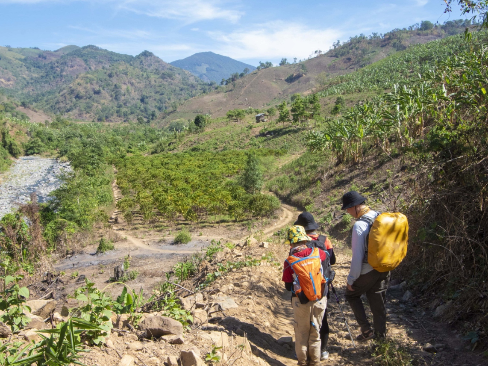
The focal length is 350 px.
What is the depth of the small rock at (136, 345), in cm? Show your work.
Endpoints: (126, 345), (144, 345)
Actual size ~ 14.2 cm
Size in pixels = 144 - 126 = 18 px
Depth = focal length * actual size / size in pixels = 350 * 14.2 / 18 = 276.1 cm
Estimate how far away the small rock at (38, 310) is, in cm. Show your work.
Endpoints: (24, 304), (56, 304)
Actual size ~ 34.8 cm
Size in pixels = 56 - 24 = 32 px
Depth = focal length * actual size / size in pixels = 350 * 34.8 / 32 = 380.6 cm
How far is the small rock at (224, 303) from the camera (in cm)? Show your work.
Endpoints: (213, 300), (238, 307)
Actual size ~ 32.9 cm
Size in pixels = sqrt((238 - 213)**2 + (307 - 300)**2) = 26 px
Depth = focal length * actual size / size in pixels = 350 * 32.9 / 26 = 442.9 cm
